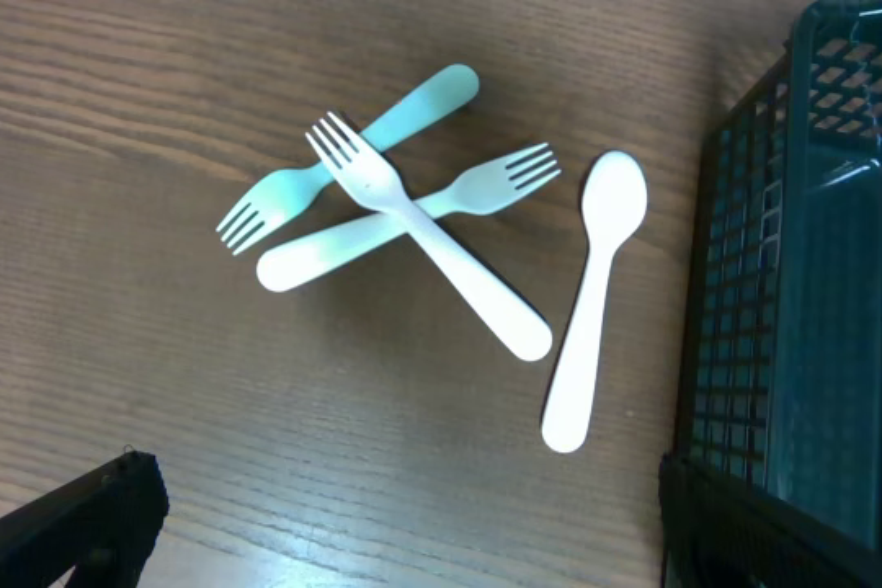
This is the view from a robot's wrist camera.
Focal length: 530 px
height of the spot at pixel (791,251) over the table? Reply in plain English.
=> It's 8.2 centimetres up.
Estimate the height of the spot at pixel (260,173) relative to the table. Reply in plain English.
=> It's 0.0 centimetres up.
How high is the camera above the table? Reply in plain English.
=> The camera is at 26.7 centimetres.
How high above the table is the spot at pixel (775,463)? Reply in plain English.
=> It's 8.4 centimetres up.
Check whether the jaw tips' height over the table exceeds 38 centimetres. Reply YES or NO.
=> NO
